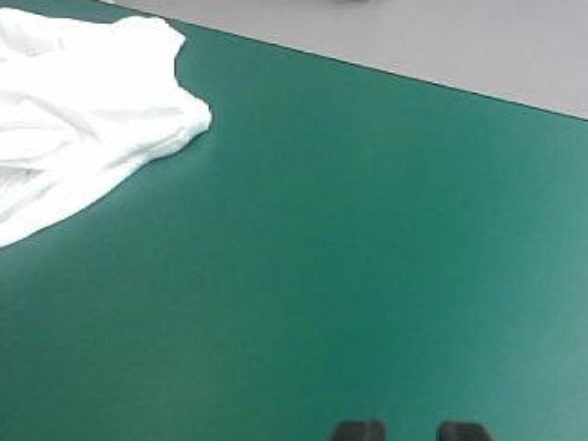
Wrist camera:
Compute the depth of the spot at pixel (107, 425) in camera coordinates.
about 19.8 inches
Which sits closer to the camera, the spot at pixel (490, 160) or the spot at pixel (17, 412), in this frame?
the spot at pixel (17, 412)
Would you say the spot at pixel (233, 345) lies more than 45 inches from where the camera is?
no
